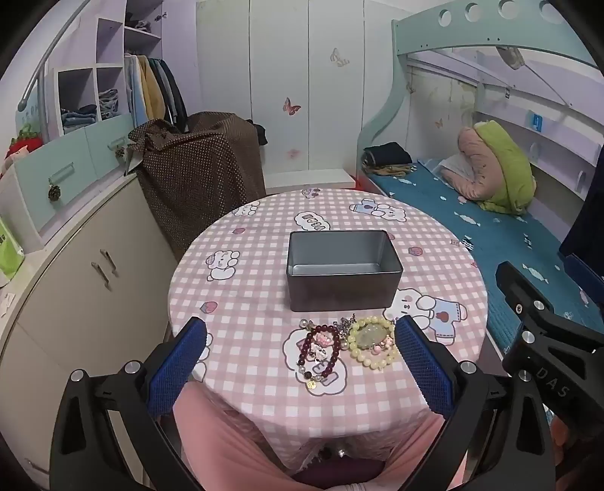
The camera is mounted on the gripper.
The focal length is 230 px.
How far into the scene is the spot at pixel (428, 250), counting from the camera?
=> 40.8 cm
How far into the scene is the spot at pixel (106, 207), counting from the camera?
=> 62.0 cm
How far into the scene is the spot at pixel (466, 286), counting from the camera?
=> 32.5 cm
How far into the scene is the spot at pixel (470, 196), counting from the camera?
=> 121.1 cm
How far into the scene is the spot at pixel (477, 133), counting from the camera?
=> 111.8 cm
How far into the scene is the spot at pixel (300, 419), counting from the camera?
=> 19.8 cm
